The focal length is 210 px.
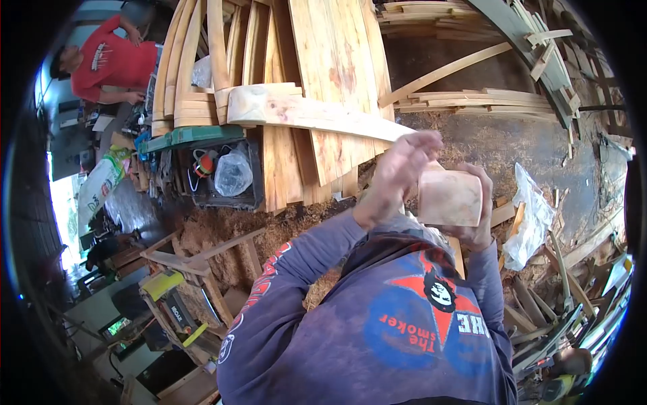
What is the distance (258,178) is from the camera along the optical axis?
0.698m

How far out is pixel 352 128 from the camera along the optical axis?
75.7 cm

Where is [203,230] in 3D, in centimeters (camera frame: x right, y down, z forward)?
(-133.4, 26.0, 197.6)

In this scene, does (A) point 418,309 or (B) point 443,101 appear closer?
(A) point 418,309

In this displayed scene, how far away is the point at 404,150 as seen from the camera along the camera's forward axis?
0.260 meters

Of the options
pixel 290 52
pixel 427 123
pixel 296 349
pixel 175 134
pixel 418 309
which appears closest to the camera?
pixel 296 349

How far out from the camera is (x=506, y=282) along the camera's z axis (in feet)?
3.884

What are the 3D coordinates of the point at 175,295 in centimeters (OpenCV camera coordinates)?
(-111.7, 66.0, 113.8)

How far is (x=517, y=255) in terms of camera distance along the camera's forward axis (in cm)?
85.5

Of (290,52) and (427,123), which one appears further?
(427,123)

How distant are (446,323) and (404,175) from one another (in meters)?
0.211

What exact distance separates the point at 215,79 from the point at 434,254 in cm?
69.2

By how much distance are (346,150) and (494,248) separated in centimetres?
68.7

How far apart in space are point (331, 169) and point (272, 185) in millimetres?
236

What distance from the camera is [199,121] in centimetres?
49.2

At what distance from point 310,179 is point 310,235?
0.565m

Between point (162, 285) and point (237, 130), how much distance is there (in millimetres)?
1286

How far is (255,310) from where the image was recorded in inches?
8.98

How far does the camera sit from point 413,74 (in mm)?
1109

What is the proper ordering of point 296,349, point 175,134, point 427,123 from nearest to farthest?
point 296,349
point 175,134
point 427,123

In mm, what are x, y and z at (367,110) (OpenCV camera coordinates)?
(200, -453, 886)

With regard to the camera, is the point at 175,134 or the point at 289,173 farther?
the point at 289,173

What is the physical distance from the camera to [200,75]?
2.368ft
